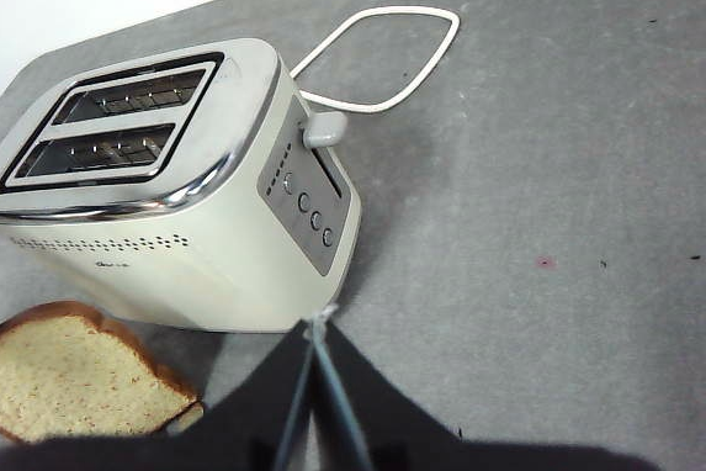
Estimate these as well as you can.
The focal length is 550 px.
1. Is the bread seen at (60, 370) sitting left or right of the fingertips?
left
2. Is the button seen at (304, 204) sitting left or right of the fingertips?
left
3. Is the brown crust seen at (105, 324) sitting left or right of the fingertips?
left
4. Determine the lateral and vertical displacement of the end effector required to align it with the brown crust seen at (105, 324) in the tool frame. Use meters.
left 0.150; down 0.132
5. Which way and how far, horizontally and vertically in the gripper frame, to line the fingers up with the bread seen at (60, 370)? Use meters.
left 0.174; down 0.153
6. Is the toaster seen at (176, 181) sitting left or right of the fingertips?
left
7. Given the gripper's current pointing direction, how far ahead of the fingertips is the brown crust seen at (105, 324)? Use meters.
0.230
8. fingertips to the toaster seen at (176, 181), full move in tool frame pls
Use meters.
left 0.083; down 0.020; forward 0.201
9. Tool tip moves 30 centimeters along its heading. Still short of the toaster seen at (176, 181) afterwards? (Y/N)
N
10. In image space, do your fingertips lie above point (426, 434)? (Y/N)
Y
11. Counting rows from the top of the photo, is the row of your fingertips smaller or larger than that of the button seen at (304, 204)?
larger
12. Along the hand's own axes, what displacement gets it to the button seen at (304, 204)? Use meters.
left 0.012; down 0.052; forward 0.254
